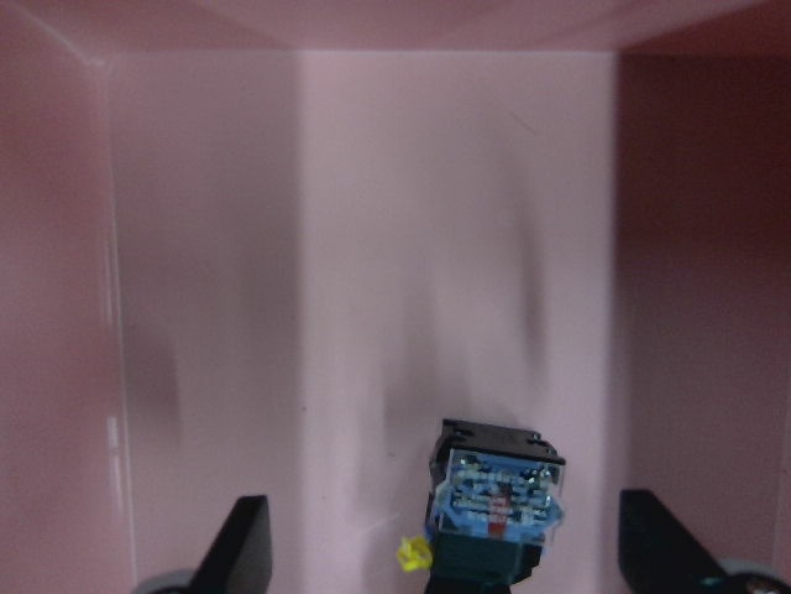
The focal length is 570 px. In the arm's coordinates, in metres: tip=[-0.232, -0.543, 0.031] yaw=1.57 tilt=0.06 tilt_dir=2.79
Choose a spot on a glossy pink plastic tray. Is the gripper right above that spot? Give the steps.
Glossy pink plastic tray: at (187, 248)
Where the gripper would land: (440, 505)
Gap right in the picture ~ -0.075 m
Gap up in the picture ~ 0.075 m
Picture right, in the arm's axes = (cos(yaw), sin(yaw)) = (cos(1.57), sin(1.57)) = (0.001, 1.000)
Picture up, in the arm's axes = (-sin(yaw), cos(yaw)) = (-1.000, 0.001)
Move = gap right * picture right + gap up * picture up = -0.075 * (0.001, 1.000) + 0.075 * (-1.000, 0.001) = (-0.075, -0.075) m
Target = tip + move = (-0.232, -0.543) + (-0.075, -0.075) = (-0.307, -0.618) m
Distance to move = sqrt((-0.075)**2 + (-0.075)**2) = 0.106 m
Lined up (within 0.02 m)? 0.106 >= 0.02, so no
